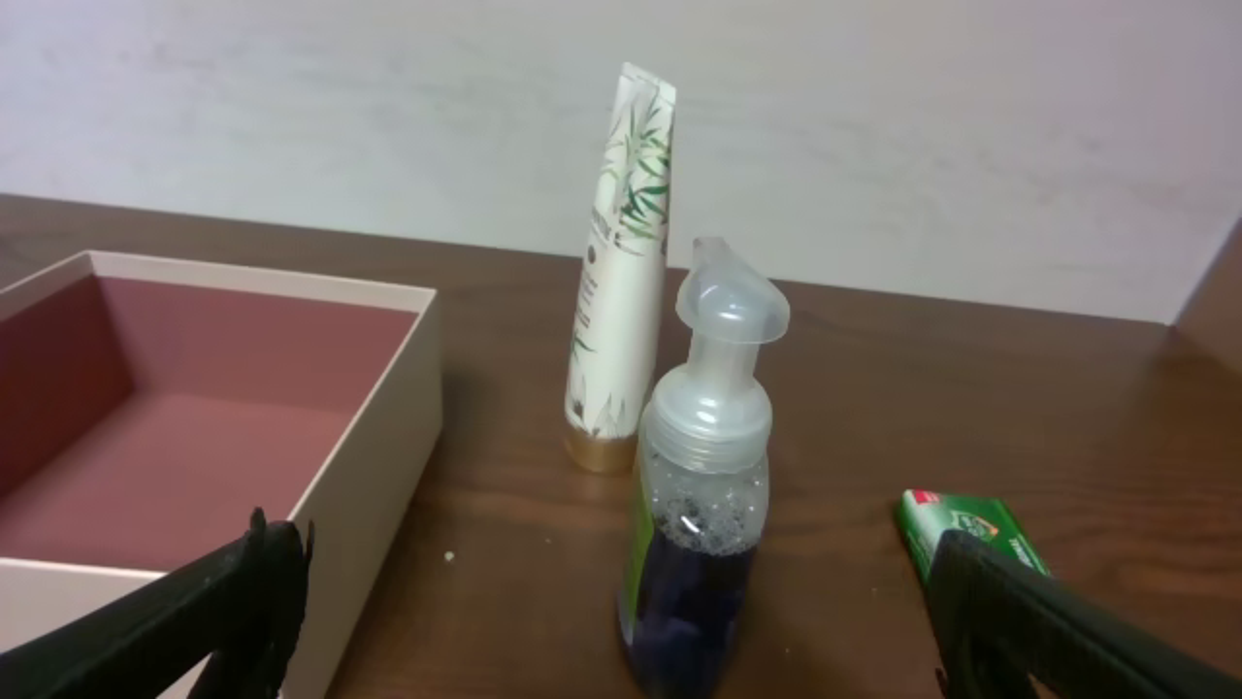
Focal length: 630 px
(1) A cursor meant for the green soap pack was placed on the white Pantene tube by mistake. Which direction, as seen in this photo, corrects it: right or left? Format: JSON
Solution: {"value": "right"}
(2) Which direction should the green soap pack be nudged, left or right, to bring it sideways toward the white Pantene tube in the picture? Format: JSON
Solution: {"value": "left"}
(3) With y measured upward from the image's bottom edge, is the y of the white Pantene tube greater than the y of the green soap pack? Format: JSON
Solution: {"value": "yes"}
